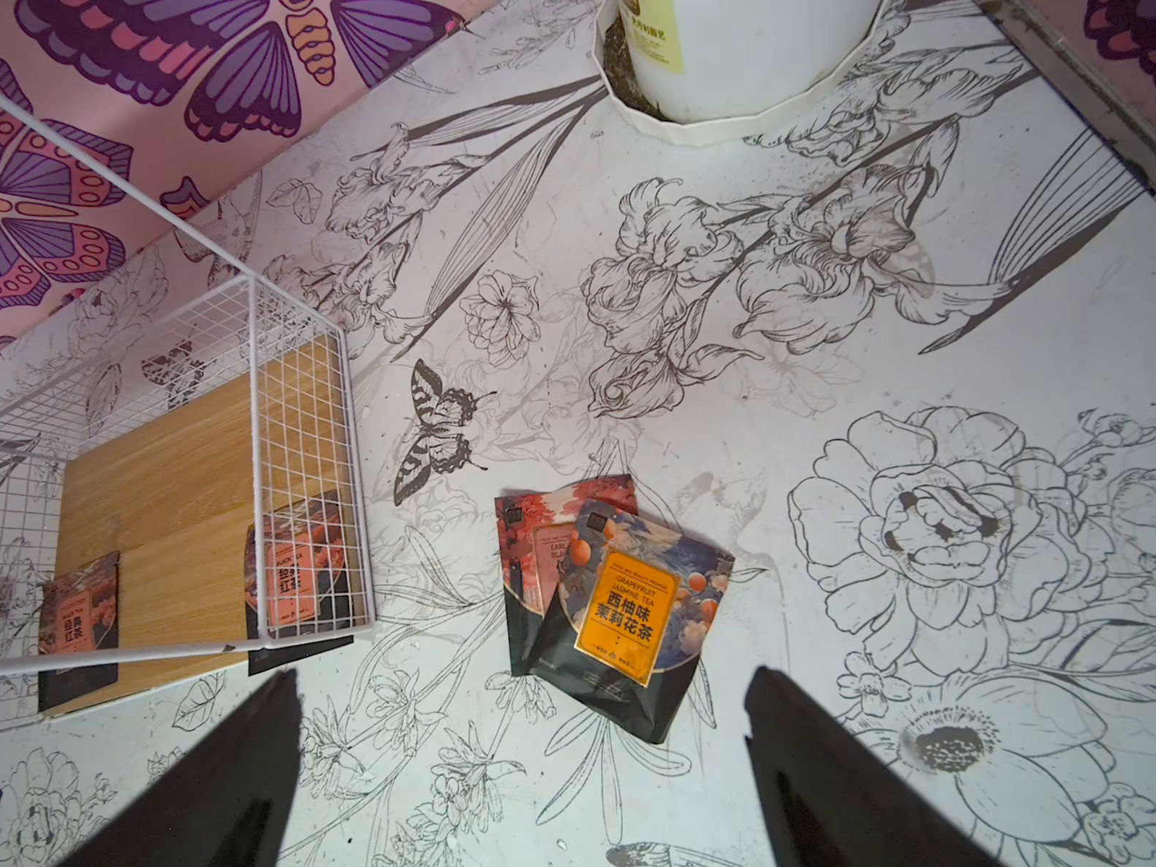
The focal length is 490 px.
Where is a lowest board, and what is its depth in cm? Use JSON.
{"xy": [180, 488], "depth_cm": 36.9}
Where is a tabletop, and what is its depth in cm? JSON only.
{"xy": [892, 339], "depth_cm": 23.7}
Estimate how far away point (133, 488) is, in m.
0.389
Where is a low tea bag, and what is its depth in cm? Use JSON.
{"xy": [78, 623], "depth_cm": 36.4}
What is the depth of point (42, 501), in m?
0.447
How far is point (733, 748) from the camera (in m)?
0.223
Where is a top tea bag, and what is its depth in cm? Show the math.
Position in the image: (628, 617)
Edge pixels: (556, 594), (700, 650)
Span in the image = sqrt((700 - 556)^2 + (650 - 594)^2) = 155 px
Actual span: about 7.3 cm
Depth = focal length * actual span / span in the image = 490 * 7.3 / 155 = 23.1 cm
